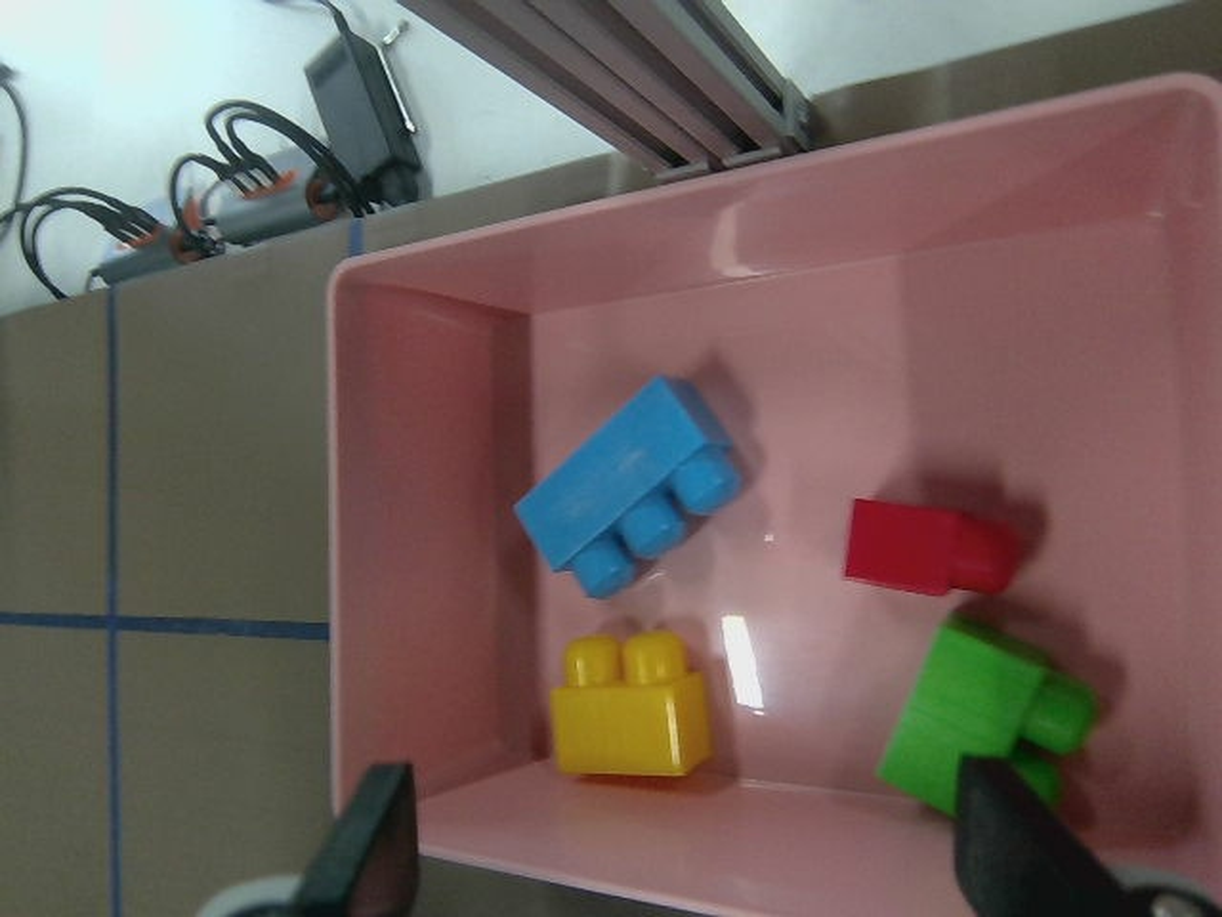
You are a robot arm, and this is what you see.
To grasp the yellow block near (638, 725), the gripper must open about 7.1 cm.
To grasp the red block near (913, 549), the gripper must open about 3.1 cm.
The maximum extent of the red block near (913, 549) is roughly 6.3 cm.
